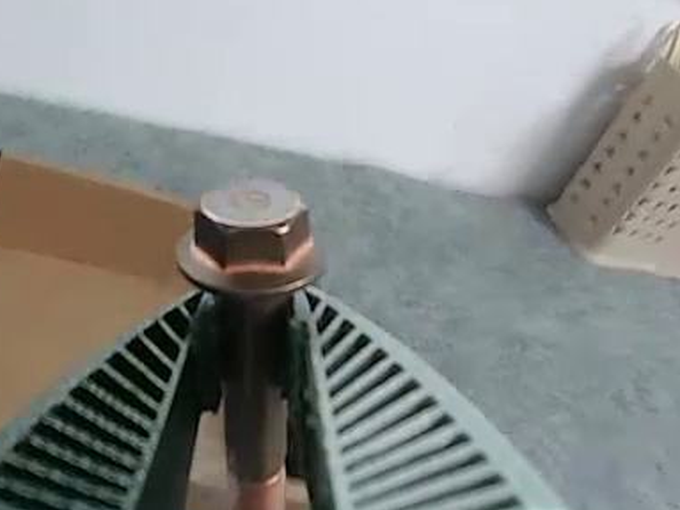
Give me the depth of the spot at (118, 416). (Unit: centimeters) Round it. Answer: 10 centimeters
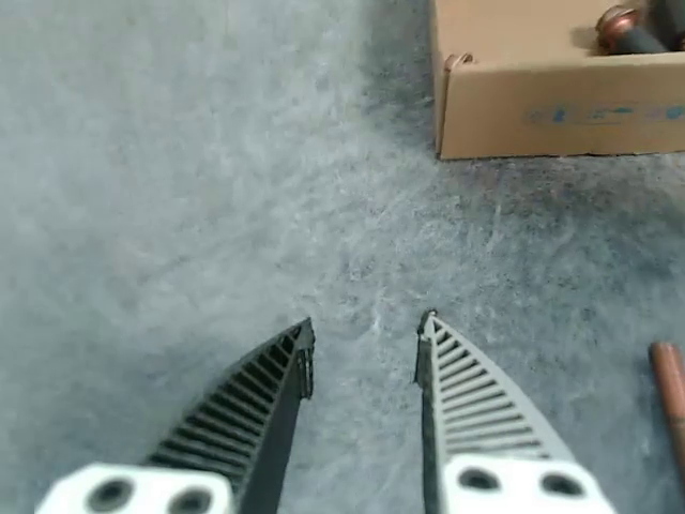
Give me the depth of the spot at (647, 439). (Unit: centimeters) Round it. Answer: 16 centimeters
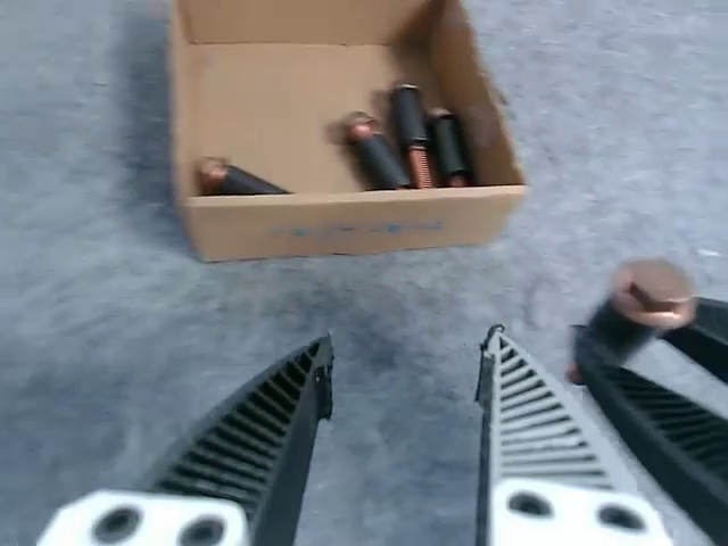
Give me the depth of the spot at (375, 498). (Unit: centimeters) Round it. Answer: 22 centimeters
